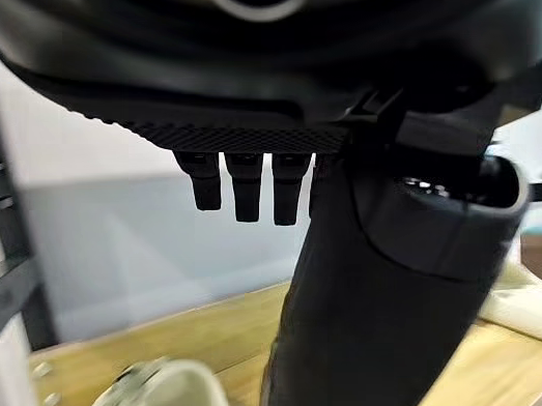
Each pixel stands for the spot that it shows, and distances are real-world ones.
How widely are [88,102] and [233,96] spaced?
0.085 ft

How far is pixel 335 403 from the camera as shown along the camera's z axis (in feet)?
0.229

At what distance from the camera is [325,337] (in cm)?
6.4

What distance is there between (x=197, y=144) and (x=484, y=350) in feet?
1.237

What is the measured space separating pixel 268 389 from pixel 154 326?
257 mm

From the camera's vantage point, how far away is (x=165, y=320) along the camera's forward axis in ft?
1.033

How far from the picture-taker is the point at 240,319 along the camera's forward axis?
13.61 inches

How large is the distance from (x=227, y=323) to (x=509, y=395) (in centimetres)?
26.1

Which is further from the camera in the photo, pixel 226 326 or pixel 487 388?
pixel 226 326

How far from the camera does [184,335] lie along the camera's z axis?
318 mm

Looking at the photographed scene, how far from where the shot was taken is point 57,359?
0.278 m

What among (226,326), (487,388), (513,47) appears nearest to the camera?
(513,47)

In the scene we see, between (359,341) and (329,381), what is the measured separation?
15mm

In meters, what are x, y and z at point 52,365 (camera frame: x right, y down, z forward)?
(-0.190, 0.141, 0.275)

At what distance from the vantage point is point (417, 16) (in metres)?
0.042

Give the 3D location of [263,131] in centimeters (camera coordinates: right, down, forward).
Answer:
(-0.1, -1.5, 6.7)

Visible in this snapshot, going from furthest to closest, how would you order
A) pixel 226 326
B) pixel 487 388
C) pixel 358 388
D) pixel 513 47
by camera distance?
1. pixel 226 326
2. pixel 487 388
3. pixel 358 388
4. pixel 513 47

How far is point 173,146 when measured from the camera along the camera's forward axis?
82mm

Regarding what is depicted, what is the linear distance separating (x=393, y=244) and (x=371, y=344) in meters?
0.022

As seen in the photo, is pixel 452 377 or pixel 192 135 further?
pixel 452 377

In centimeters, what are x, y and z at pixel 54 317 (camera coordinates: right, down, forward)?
(-21.1, 11.2, 31.0)

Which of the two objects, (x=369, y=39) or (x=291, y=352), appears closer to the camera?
(x=369, y=39)

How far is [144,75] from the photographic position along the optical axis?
0.052 m
